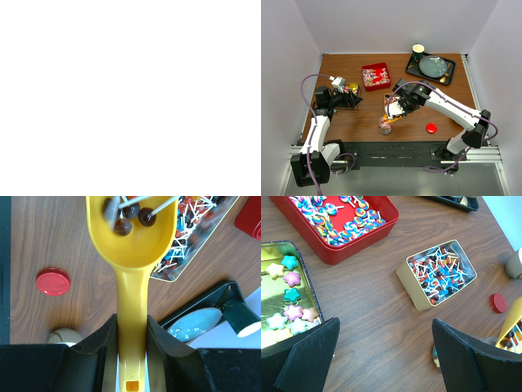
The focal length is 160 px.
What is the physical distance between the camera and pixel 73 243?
284mm

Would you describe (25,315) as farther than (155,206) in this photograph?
Yes

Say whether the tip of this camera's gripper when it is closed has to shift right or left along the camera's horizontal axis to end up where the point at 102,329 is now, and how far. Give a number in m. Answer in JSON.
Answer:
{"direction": "left", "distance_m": 0.019}

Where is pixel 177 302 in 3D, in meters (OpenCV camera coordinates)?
(0.133, 0.018, 0.491)

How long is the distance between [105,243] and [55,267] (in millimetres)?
233

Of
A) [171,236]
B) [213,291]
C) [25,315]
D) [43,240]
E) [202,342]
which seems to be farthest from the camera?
[202,342]

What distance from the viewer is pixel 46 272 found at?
0.30 meters

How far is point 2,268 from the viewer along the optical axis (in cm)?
28.4

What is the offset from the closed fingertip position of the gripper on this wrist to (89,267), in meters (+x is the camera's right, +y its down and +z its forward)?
(-0.088, -0.078, 0.177)

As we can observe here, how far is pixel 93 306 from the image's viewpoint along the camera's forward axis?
411mm

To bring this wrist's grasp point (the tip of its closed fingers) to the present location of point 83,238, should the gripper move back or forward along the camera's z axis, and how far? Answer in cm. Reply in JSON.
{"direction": "forward", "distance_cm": 13.2}

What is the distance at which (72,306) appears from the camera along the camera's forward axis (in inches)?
15.46

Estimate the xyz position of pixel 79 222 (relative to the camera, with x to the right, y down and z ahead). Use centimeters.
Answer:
(-8.9, -12.1, 26.1)

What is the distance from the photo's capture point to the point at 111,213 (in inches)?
4.45

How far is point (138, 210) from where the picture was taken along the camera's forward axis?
11.9 cm

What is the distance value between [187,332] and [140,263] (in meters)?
0.59

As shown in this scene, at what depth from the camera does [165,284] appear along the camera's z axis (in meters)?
0.42

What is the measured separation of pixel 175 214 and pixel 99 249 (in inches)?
2.23

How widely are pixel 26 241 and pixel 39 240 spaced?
0.02 m

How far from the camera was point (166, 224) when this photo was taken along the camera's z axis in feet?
0.38

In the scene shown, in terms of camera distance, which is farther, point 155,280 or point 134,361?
point 155,280

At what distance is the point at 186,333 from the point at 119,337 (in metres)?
0.58

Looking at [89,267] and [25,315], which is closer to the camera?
[89,267]

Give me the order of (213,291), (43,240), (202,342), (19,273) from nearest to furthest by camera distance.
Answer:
(43,240) < (19,273) < (213,291) < (202,342)

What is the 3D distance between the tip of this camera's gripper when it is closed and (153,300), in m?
0.31

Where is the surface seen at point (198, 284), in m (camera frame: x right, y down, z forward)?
(0.185, -0.035, 0.455)

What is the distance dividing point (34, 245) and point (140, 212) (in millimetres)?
231
